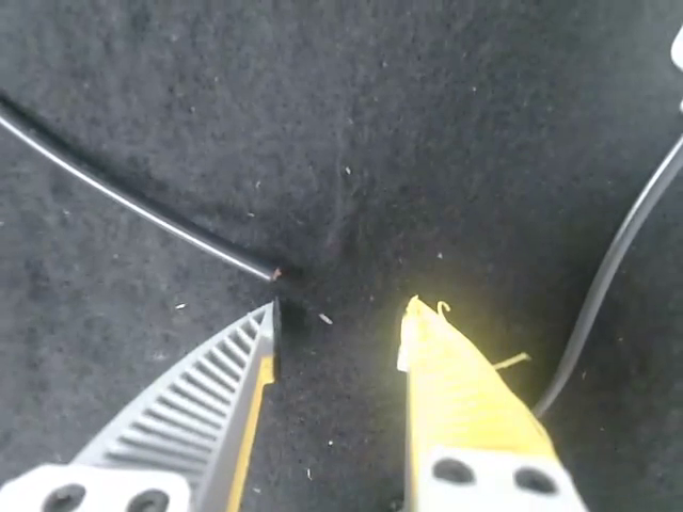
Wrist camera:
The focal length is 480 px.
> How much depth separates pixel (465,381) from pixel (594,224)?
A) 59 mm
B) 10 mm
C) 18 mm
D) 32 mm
D
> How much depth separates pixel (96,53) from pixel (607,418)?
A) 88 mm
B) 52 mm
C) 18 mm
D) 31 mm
D
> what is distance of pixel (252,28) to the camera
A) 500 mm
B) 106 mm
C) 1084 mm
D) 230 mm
B
